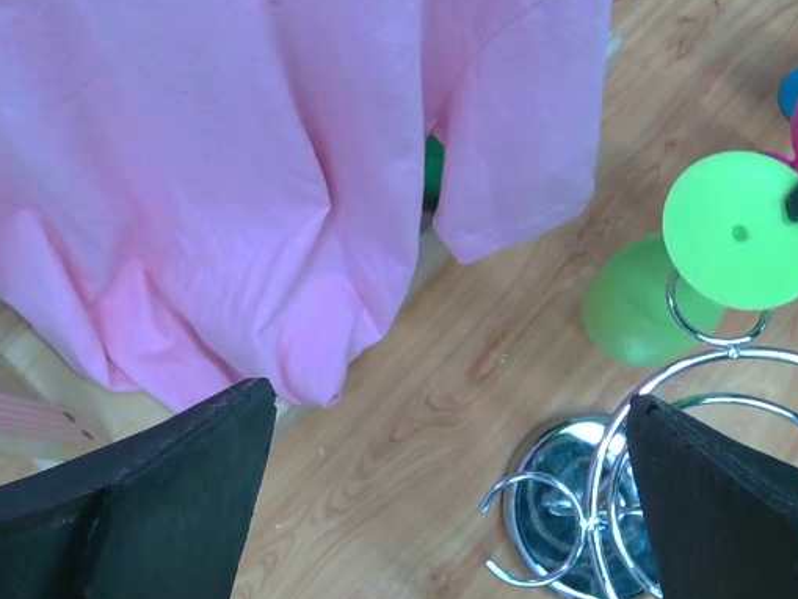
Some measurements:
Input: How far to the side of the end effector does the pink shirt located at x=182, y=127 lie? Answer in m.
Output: Estimate: 0.145 m left.
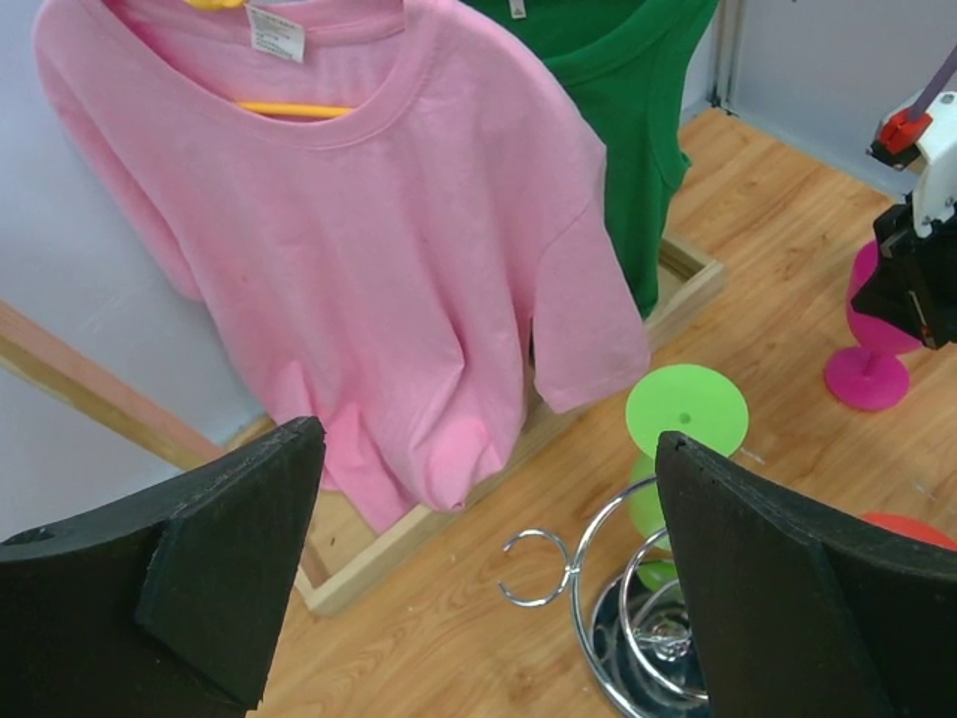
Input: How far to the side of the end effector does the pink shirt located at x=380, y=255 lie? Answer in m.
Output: Estimate: 0.086 m left.
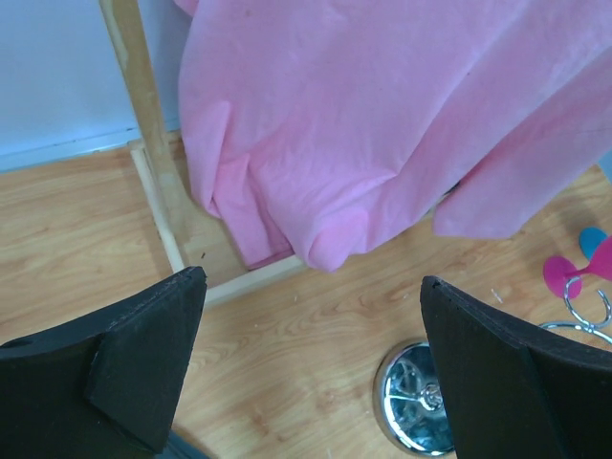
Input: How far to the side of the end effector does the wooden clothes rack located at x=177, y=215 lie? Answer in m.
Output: Estimate: 0.154 m left.
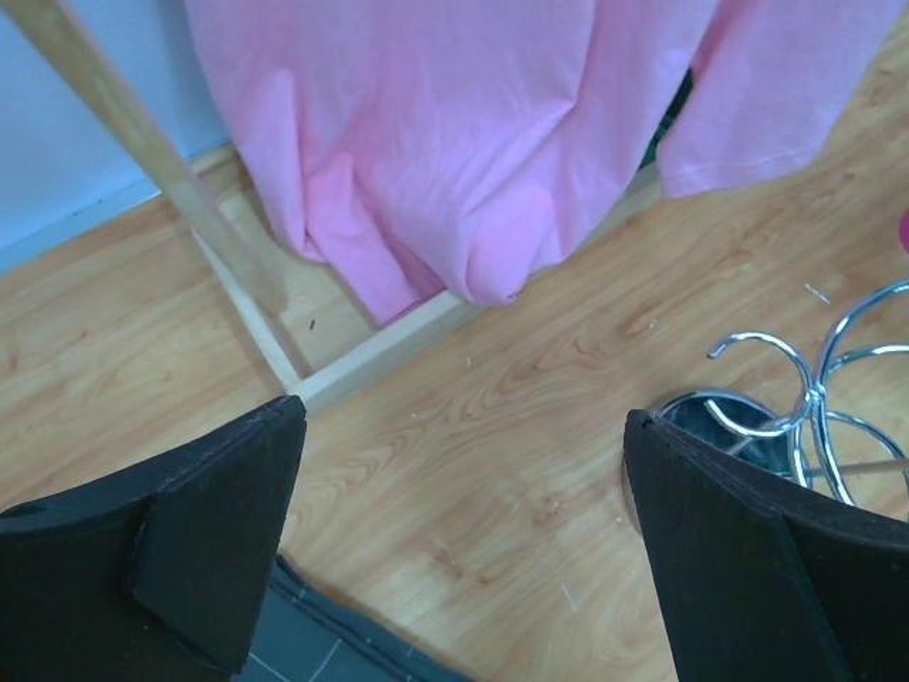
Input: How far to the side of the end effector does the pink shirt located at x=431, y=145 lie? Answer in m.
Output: Estimate: 0.032 m left.
